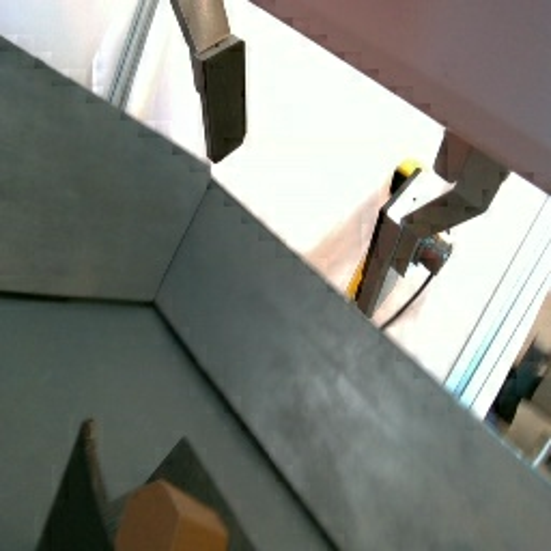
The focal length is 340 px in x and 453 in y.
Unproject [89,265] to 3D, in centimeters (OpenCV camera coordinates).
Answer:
(-21.8, -1.1, 40.7)

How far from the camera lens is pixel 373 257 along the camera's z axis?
11.0cm

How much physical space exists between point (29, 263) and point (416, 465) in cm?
44.8

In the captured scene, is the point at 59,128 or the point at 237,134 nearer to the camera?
the point at 237,134

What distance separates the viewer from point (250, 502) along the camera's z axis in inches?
12.77

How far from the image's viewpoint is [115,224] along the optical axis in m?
0.443

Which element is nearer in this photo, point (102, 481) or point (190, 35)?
point (190, 35)

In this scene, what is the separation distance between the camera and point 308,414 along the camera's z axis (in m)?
0.399

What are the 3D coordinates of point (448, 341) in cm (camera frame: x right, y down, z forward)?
(27.0, 7.1, 50.3)

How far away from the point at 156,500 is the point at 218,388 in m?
0.257

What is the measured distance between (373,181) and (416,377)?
0.278 m

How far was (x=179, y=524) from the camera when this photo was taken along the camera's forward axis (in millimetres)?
159

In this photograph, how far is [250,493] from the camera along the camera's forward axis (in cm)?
33.3

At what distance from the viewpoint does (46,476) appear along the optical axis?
0.233 metres

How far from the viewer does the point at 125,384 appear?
1.132 feet

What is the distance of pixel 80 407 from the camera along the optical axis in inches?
11.46

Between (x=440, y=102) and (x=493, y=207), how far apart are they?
525 mm

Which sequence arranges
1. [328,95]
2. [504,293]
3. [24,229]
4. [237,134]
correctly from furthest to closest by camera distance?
[328,95] > [504,293] > [24,229] > [237,134]

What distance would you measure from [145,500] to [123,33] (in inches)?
37.39

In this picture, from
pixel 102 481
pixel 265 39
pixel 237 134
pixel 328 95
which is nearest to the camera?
pixel 237 134

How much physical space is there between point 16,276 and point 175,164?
0.272 m

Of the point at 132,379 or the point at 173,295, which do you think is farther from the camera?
the point at 173,295

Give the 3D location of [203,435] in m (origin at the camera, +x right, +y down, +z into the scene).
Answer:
(-0.069, 0.126, 0.356)
